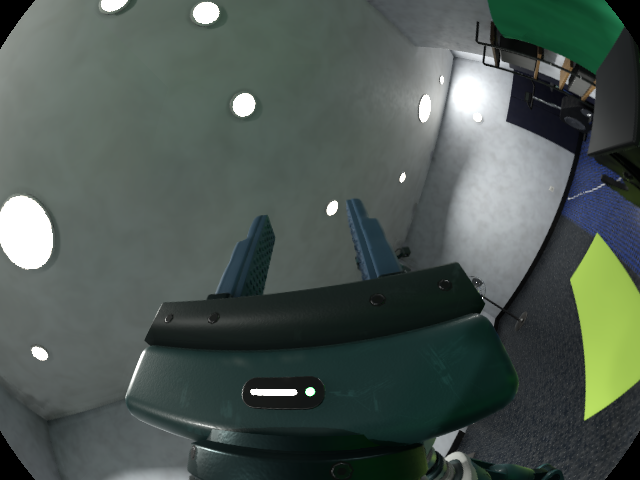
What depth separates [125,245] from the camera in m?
1.017

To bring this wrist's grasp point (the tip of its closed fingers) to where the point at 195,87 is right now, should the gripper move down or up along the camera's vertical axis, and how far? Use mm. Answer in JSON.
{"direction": "up", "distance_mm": 837}

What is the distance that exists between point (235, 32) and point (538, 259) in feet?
16.184

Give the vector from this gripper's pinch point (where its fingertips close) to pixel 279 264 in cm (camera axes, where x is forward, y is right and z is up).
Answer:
(199.1, -38.5, -25.1)

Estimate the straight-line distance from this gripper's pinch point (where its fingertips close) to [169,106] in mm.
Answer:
1293

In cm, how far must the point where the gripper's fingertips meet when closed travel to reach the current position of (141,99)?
130.1

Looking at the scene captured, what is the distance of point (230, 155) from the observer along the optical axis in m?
1.299

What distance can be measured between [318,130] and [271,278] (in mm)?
1435

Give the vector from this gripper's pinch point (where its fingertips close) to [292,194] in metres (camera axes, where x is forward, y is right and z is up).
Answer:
(1.693, -0.223, 0.367)

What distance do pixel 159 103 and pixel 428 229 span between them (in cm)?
456.6

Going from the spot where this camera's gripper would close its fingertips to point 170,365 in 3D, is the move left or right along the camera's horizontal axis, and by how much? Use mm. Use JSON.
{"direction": "left", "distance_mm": 36}

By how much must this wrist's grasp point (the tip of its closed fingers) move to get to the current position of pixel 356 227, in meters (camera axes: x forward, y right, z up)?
(-0.037, 0.026, -0.008)

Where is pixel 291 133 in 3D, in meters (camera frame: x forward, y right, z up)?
(1.538, -0.212, 0.794)

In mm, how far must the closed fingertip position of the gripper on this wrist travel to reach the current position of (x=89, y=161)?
1353

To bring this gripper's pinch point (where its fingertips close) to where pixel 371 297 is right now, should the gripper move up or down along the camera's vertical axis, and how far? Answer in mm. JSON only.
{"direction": "down", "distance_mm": 30}

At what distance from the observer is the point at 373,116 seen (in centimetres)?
206.7

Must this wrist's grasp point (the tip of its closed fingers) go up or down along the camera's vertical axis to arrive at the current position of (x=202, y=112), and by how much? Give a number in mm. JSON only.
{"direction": "up", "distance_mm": 721}

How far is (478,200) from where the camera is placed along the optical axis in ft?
10.836

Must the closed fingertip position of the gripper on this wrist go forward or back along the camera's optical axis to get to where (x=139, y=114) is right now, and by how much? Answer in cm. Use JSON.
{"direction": "forward", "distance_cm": 62.0}

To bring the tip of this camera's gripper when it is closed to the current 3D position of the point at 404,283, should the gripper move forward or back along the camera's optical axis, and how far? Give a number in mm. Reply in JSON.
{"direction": "back", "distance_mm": 90}
